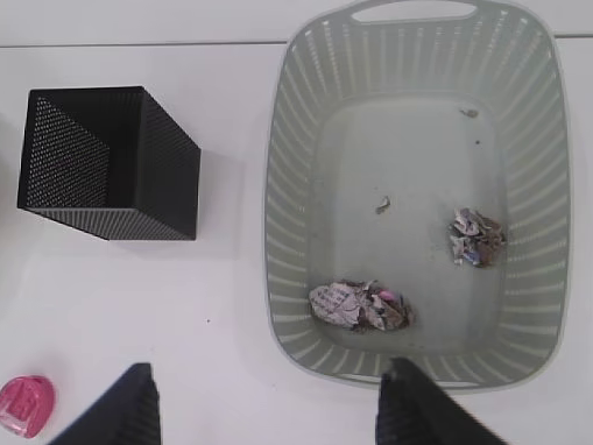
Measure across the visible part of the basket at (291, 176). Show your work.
True size ~ 16.0 cm
Edges: (265, 195), (570, 195)
Size in pixels = 570 - 265 = 305 px
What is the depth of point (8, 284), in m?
0.447
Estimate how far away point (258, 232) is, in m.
0.416
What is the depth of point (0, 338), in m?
0.441
